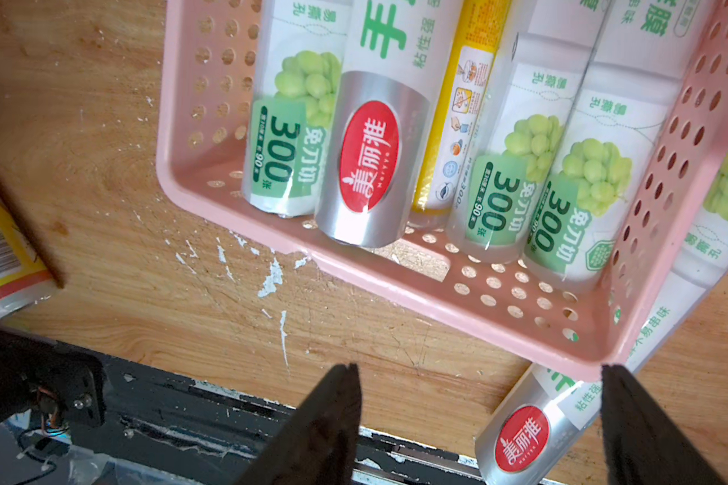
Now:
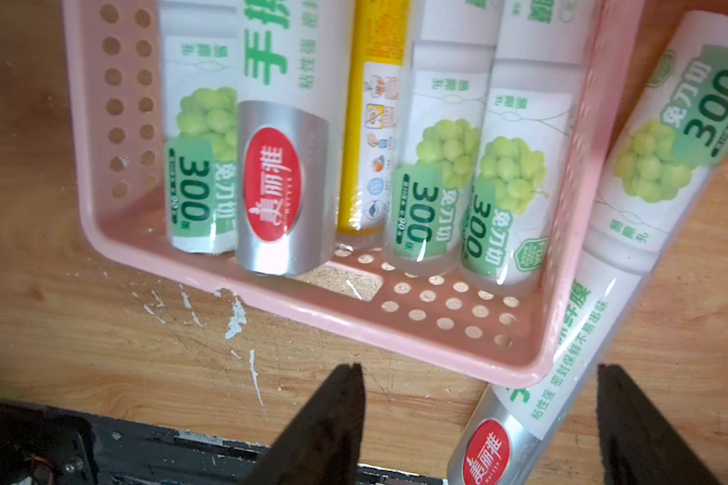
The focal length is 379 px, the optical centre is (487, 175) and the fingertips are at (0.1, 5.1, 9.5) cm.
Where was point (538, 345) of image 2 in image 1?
[611, 344]
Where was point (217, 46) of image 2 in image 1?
[327, 11]
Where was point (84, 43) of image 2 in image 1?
out of view
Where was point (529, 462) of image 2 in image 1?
[564, 448]
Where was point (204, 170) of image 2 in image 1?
[294, 132]
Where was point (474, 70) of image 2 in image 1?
[573, 69]
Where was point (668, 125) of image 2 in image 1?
out of view
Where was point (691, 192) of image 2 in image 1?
out of view
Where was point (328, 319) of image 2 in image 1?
[403, 294]
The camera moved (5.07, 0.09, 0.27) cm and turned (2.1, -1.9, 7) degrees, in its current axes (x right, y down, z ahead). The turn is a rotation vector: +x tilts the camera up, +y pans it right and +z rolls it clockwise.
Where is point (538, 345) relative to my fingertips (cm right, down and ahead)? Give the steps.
Match in image 1: (611, 344)
Lens distortion: small
Without the rotation = (611, 344) rotated by (-2.1, 1.9, -7) degrees = (648, 345)
Shift in x = 648 - 538 = 110 px
Pixels from centre = 648 - 487 = 161 px
Depth = (focal length · move right - pixels from centre · move ahead) / shift = (379 · 5.07 - 161 · 0.27) / 110 = (1921.53 - 43.47) / 110 = 1878.06 / 110 = 17.1 cm
Right of the camera ≈ 2.3 cm
Down from the camera ≈ 7.2 cm
From the fingertips = (right, down, depth) - fingertips = (2.3, 7.2, 17.1) - (0.1, 5.1, 9.5) = (2.2, 2.1, 7.6) cm
Between the fingers? no
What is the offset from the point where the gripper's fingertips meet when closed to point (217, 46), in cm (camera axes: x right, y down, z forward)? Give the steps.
Match in image 1: (327, 11)
Lens distortion: small
Without the rotation = (327, 11) rotated by (-2.1, 1.9, -7) degrees = (326, 49)
Shift in x = 326 - 217 = 109 px
Pixels from centre = 326 - 487 = -161 px
Depth = (focal length · move right - pixels from centre · move ahead) / shift = (379 · 5.07 - (-161) · 0.27) / 109 = (1921.53 - (-43.47)) / 109 = 1965 / 109 = 18.0 cm
Right of the camera ≈ -12.8 cm
Down from the camera ≈ -5.7 cm
From the fingertips = (right, down, depth) - fingertips = (-12.8, -5.7, 18.0) - (0.1, 5.1, 9.5) = (-12.9, -10.8, 8.5) cm
Between the fingers? no
